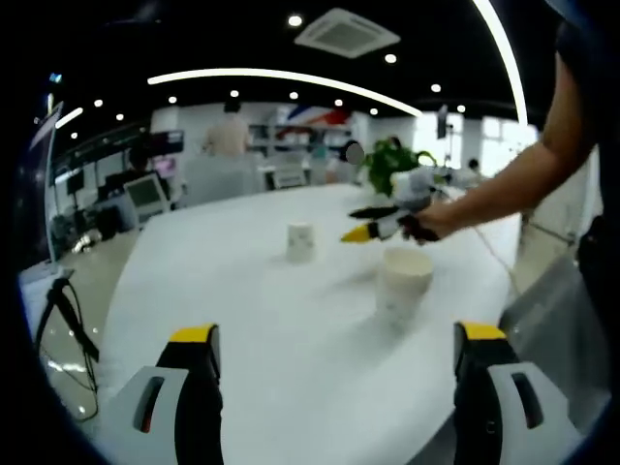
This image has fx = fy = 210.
(1) Before the grasp: does the white paper cup located at (300, 246) fit within a 100 mm grip aperture?
a. Yes
b. No
Solution: a. Yes
(2) What's the distance between the plant located at (388, 160) and the white paper cup located at (300, 246)?
a. 1786 mm
b. 547 mm
c. 811 mm
d. 1204 mm
Solution: b. 547 mm
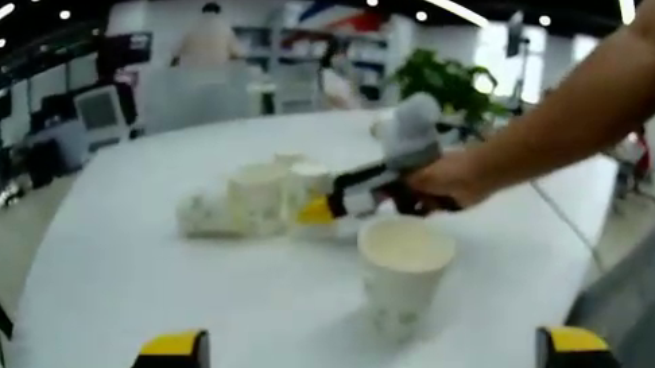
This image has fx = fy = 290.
(3) What's the distance between the white paper cup located at (406, 255) and the plant located at (448, 80)?
a. 1435 mm
b. 715 mm
c. 2880 mm
d. 5778 mm
Solution: b. 715 mm
